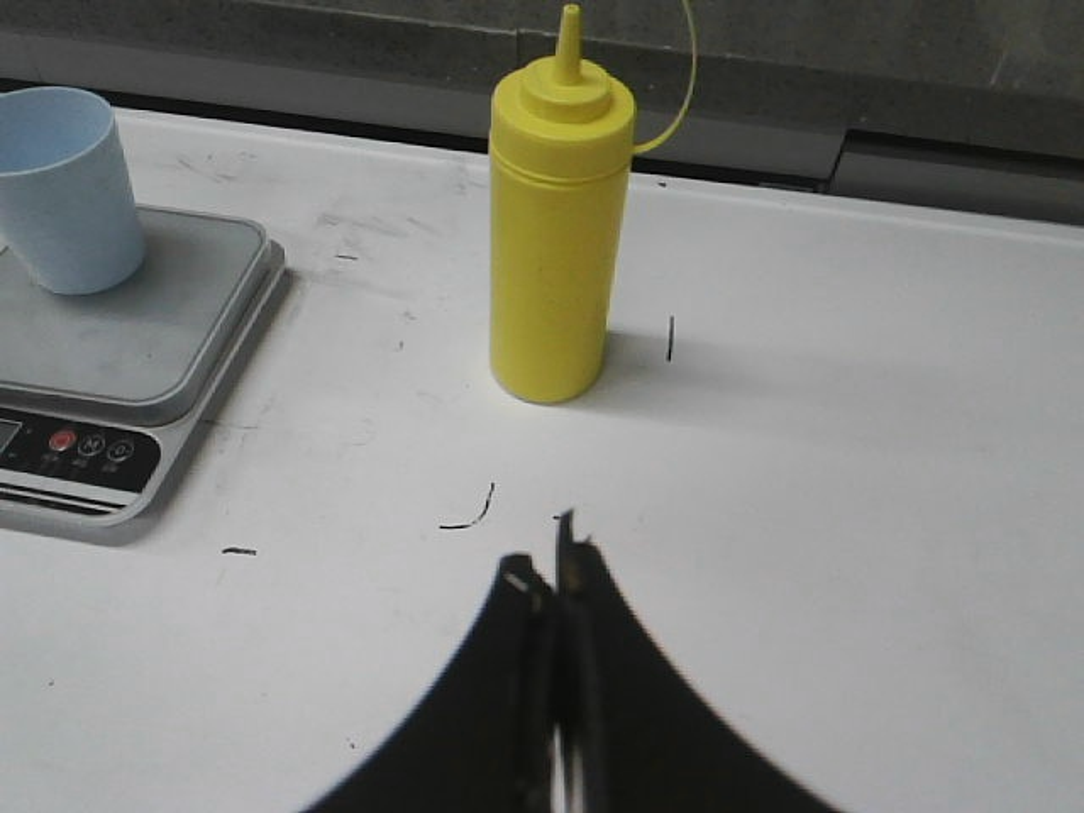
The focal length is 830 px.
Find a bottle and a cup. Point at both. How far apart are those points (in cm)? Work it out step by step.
Bottle: pixel (563, 114), depth ~ 33.6 cm
Cup: pixel (70, 221), depth ~ 40.0 cm
Offset in the image plane ~ 23.4 cm
Depth offset = 40.0 - 33.6 = 6.4 cm
Total distance = sqrt(offset in the image plane**2 + depth offset**2) = sqrt(23.4**2 + 6.4**2) = 24.3 cm
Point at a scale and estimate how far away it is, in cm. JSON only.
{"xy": [114, 373], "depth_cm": 40.9}
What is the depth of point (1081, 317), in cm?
52.2
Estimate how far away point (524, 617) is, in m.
0.09
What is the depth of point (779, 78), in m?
0.53
